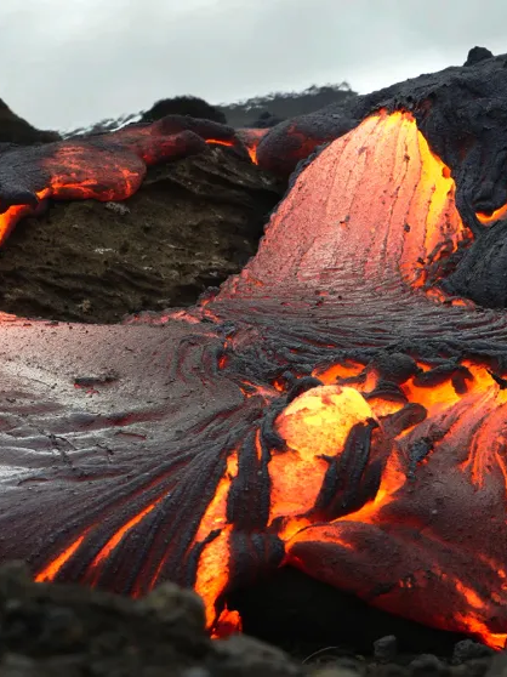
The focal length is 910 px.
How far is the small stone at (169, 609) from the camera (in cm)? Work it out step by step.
Edge pixels: (140, 601), (205, 627)
Real size: about 9.6 cm
Size in pixels = sqrt((205 - 140)^2 + (627 - 601)^2) = 70 px
Distance = focal length * real size / size in pixels = 910 * 9.6 / 70 = 124.8 cm
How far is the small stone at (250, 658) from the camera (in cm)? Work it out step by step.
Edge pixels: (212, 665), (296, 665)
Real size: about 10.8 cm
Size in pixels = 296 - 212 = 84 px
Distance = focal length * real size / size in pixels = 910 * 10.8 / 84 = 117.0 cm
